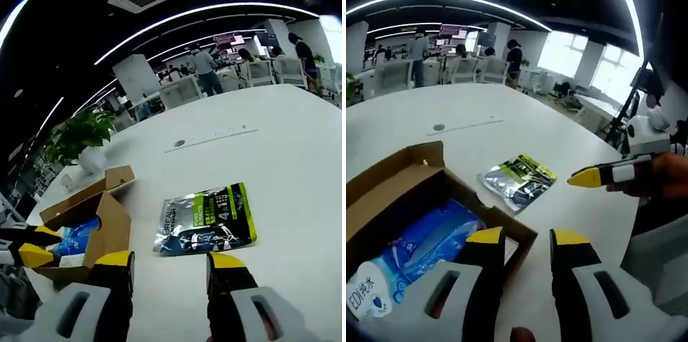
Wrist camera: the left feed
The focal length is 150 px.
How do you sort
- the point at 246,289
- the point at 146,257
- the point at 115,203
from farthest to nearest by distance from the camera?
the point at 115,203 > the point at 146,257 > the point at 246,289

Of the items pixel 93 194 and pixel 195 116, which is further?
pixel 195 116

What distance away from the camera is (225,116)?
519 millimetres

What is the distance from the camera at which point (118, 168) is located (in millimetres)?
328

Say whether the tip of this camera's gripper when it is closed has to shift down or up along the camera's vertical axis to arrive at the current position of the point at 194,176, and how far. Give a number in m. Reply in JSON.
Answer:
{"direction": "up", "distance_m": 0.054}

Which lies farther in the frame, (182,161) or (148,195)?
(182,161)

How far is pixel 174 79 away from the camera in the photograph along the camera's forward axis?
4.618 m

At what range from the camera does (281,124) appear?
0.334 m

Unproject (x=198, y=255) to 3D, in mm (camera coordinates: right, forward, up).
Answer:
(40, 187, -120)

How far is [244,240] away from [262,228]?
0.107ft

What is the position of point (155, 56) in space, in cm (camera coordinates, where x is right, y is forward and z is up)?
(-59.2, 477.3, 464.4)

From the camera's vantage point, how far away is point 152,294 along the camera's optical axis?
0.161 m

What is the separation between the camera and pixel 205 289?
5.62 inches

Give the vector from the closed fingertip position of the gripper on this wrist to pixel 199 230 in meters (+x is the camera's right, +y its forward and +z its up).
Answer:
(0.034, 0.095, -0.026)

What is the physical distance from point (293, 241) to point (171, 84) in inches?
70.75

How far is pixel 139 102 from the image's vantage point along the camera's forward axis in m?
3.590

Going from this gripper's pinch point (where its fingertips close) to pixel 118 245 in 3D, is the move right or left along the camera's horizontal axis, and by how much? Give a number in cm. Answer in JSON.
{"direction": "left", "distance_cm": 10.0}

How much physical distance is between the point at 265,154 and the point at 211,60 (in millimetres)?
2670

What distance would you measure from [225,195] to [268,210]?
0.081 m

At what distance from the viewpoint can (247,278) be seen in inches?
2.35

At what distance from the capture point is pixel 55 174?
415.0cm

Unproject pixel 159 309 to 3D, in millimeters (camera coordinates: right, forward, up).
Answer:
(-16, 139, -185)

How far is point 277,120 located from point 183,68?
580.5 centimetres

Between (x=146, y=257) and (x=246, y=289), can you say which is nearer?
(x=246, y=289)

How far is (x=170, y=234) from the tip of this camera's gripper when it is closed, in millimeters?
122

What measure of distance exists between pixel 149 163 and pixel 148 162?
14 millimetres

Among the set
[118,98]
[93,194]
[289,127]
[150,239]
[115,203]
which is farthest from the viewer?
[118,98]
